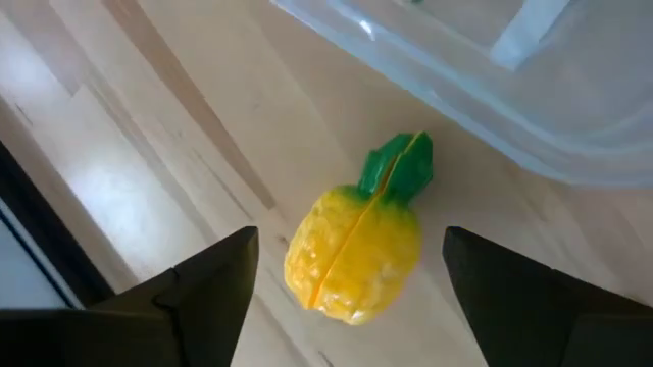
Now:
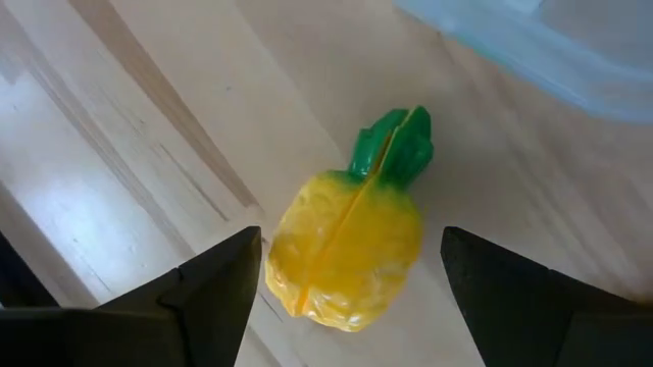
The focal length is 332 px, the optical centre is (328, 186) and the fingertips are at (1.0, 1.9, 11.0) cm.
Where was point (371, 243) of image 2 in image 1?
[374, 253]
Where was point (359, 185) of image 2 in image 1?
[366, 202]
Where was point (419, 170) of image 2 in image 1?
[421, 188]
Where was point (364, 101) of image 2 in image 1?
[376, 122]
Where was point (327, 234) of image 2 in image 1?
[337, 243]
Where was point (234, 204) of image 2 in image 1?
[258, 205]
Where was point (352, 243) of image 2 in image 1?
[358, 251]
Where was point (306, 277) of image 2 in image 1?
[318, 278]
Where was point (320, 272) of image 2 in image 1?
[331, 274]
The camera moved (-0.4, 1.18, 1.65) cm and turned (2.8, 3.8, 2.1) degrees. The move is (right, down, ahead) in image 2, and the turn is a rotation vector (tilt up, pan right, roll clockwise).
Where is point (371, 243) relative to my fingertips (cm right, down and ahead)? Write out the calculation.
In image 1: (374, 253)
Lens distortion: small
Without the rotation = (374, 253) rotated by (-2.8, -3.8, -2.1) degrees = (355, 268)
Parallax in y = 268 - 243 = 25 px
Pixels from centre = 268 - 186 = 82 px
Depth = (focal length · move down - pixels from centre · move ahead) / parallax = (332 · 1.18 - 82 · 1.65) / 25 = (391.76 - 135.3) / 25 = 256.46 / 25 = 10.3 cm
Right of the camera = (x - centre x) · depth / focal length = (371 - 328) · 10.3 / 332 = 1.3 cm
Down from the camera = (y - centre y) · depth / focal length = (243 - 186) · 10.3 / 332 = 1.8 cm
Offset = (right, down, depth) - fingertips = (1.3, 1.8, 10.3) - (1.0, 1.9, 11.0) = (0.3, -0.1, -0.7) cm
Between the fingers? yes
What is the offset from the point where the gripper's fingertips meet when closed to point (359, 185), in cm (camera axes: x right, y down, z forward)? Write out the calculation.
In image 1: (366, 202)
Lens distortion: small
Without the rotation = (366, 202) rotated by (-2.8, -3.8, -2.1) degrees = (345, 217)
Parallax in y = 217 - 185 = 32 px
Pixels from centre = 217 - 186 = 31 px
Depth = (focal length · move down - pixels from centre · move ahead) / parallax = (332 · 1.18 - 31 · 1.65) / 32 = (391.76 - 51.15) / 32 = 340.61 / 32 = 10.6 cm
Right of the camera = (x - centre x) · depth / focal length = (359 - 328) · 10.6 / 332 = 1.0 cm
Down from the camera = (y - centre y) · depth / focal length = (185 - 186) · 10.6 / 332 = 0.0 cm
Offset = (right, down, depth) - fingertips = (1.0, 0.0, 10.6) - (1.0, 1.9, 11.0) = (0.0, -1.9, -0.4) cm
Between the fingers? no
